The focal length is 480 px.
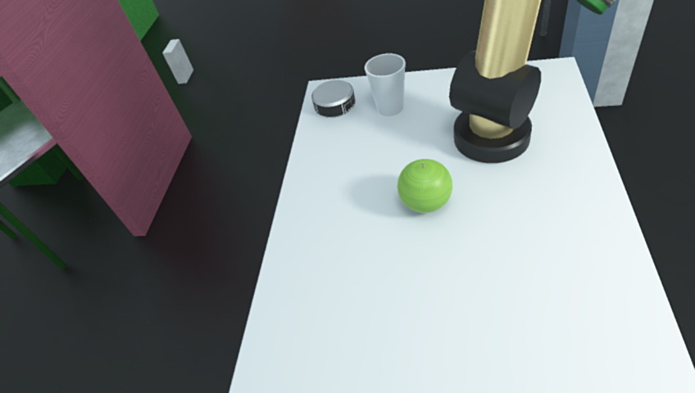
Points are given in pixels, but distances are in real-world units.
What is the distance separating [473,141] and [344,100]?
271 millimetres

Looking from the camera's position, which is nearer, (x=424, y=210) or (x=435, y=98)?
(x=424, y=210)

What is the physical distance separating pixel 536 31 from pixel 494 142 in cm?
201.7

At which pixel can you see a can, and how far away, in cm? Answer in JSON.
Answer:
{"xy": [333, 98], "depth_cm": 92.8}

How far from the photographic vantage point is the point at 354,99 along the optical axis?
0.951 m

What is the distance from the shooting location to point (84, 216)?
2.125 m

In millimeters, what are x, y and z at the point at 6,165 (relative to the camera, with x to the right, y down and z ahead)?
(-1197, -108, 1680)

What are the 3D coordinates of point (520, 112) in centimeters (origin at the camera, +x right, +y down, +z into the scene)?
(26.3, -12.8, 72.9)

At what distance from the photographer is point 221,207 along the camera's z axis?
201.4cm

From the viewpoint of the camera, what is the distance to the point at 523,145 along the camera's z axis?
773 mm

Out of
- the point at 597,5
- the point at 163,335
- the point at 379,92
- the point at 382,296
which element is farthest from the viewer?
the point at 163,335

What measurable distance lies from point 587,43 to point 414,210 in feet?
4.575

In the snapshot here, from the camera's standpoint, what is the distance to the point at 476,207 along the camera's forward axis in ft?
2.412

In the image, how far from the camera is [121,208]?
1.848m

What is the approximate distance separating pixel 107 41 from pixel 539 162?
1.673m

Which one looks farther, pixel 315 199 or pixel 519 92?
pixel 315 199

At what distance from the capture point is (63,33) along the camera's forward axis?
1.585 meters

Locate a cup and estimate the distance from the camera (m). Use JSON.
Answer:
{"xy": [387, 85], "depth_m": 0.856}

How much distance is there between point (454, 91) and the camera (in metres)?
0.748
